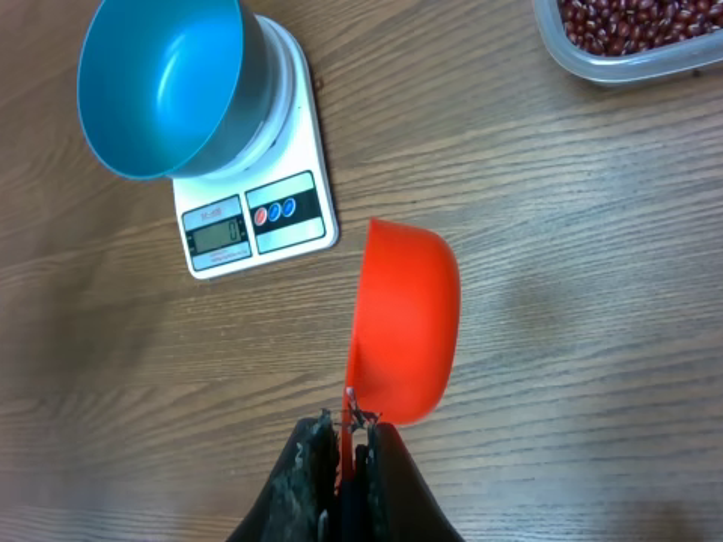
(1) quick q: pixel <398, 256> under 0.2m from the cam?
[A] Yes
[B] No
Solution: [A]
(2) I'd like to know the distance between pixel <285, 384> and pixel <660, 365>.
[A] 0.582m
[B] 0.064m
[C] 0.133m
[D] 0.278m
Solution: [D]
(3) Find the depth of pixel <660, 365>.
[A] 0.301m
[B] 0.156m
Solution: [A]
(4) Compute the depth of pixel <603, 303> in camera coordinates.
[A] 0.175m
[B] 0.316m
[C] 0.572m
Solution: [B]
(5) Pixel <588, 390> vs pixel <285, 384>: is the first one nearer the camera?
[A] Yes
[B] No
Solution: [A]
